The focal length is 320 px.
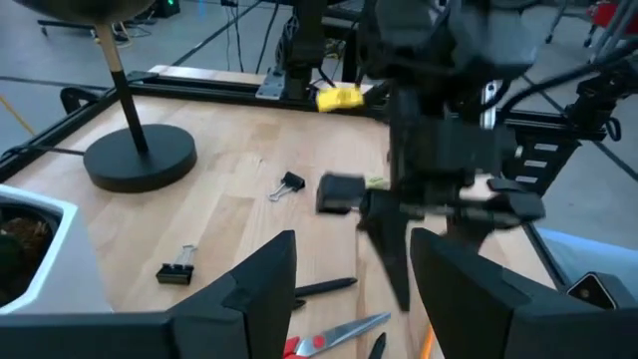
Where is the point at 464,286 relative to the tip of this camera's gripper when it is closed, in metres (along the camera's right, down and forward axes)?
(0.022, 0.005, -0.037)

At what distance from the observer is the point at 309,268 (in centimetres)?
36.2

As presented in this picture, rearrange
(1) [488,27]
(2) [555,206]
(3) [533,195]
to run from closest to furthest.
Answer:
(1) [488,27] → (3) [533,195] → (2) [555,206]

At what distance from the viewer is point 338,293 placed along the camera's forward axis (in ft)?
1.116

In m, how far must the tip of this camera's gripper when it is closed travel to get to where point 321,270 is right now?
0.265

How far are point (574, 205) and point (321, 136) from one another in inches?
76.05

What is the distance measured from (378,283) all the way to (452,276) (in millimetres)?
290

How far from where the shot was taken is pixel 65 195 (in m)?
0.425

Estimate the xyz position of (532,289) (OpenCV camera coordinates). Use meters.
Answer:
(0.042, 0.021, 0.063)

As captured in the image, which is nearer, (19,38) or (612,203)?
(612,203)

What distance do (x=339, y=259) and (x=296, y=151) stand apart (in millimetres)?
236

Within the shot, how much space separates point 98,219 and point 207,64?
9.987 ft

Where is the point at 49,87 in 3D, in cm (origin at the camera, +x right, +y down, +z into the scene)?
(-225.8, -79.3, 264.8)

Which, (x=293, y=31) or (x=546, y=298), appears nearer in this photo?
(x=546, y=298)

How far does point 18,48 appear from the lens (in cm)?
323.0

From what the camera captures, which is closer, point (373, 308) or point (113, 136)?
point (373, 308)

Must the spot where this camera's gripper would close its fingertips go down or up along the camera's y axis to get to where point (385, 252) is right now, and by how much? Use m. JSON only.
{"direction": "down", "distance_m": 0.033}

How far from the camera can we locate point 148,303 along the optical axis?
1.035 ft

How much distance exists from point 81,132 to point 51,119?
2.295 m

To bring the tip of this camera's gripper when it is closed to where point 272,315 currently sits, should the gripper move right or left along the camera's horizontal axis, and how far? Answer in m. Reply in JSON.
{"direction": "left", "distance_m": 0.021}

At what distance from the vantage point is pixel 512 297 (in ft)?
0.199

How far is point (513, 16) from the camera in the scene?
0.676 feet

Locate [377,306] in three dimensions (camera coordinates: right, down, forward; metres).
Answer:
(0.057, 0.127, 0.331)

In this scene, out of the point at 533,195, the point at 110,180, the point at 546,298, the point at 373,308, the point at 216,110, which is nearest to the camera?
the point at 546,298

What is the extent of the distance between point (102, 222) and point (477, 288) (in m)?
0.447

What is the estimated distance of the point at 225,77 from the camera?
30.08 inches

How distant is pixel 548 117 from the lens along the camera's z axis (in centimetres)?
68.9
